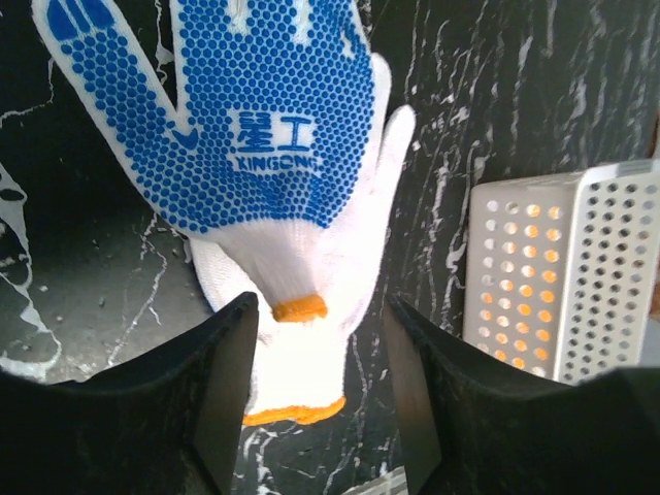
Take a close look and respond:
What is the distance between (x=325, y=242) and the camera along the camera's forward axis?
9.18 inches

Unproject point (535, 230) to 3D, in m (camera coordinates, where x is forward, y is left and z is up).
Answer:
(0.282, -0.150, 0.015)

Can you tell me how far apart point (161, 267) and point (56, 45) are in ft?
0.312

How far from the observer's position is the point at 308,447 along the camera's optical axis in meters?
0.267

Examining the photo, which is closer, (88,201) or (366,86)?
(88,201)

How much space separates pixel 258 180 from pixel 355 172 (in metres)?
0.059

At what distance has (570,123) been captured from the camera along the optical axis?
41.2 cm

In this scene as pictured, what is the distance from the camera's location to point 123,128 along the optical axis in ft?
0.533

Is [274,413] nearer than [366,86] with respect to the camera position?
No

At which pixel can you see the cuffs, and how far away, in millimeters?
[298, 306], 186 millimeters

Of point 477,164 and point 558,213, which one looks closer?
point 558,213

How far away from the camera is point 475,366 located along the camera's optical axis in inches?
3.14

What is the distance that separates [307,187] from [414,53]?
0.414ft

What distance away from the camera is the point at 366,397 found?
0.962 feet

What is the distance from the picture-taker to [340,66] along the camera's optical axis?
0.194 metres

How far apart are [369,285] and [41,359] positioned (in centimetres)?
17.7

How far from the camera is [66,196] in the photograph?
0.159 meters

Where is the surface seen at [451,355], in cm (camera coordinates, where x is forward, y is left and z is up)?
(8.7, -2.8, -2.3)
